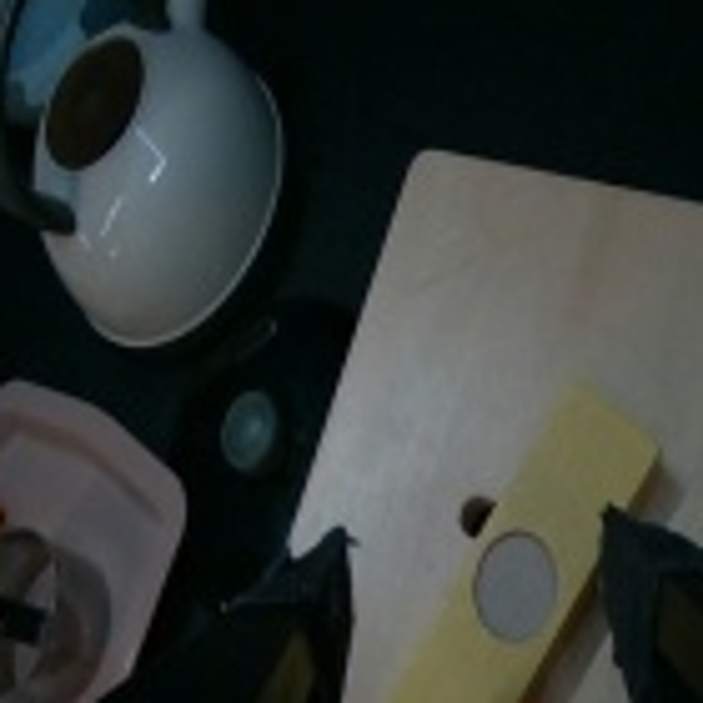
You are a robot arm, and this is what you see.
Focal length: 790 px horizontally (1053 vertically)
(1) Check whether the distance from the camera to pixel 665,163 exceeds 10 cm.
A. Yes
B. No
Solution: A
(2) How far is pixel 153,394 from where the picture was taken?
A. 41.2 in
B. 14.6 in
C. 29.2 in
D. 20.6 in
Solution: B
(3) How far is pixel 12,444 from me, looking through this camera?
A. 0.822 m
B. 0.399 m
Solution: B
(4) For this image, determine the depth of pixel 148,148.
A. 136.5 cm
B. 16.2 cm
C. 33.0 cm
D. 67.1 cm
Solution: C
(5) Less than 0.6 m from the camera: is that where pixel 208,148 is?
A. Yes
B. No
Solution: A
